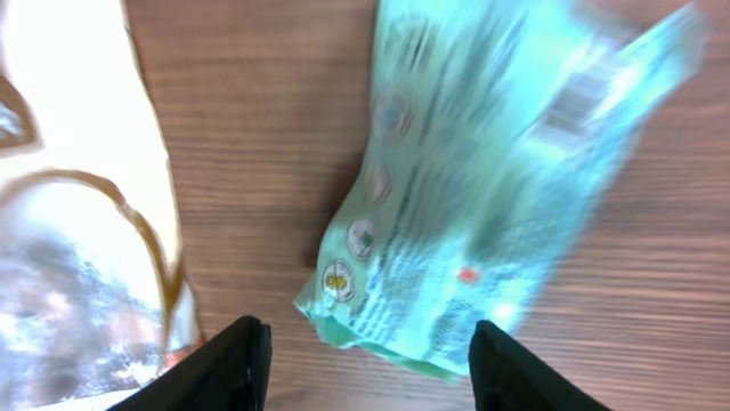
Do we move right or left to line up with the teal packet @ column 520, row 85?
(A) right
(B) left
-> (A)
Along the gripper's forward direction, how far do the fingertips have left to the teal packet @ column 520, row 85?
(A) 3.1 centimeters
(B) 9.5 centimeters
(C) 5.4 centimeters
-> (A)
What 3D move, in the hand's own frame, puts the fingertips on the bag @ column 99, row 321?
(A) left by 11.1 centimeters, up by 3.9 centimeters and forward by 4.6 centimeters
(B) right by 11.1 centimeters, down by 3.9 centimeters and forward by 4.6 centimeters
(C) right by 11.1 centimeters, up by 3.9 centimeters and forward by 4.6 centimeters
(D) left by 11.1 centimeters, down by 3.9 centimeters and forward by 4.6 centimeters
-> (D)
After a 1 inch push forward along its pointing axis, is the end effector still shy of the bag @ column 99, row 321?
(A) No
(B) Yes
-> (B)
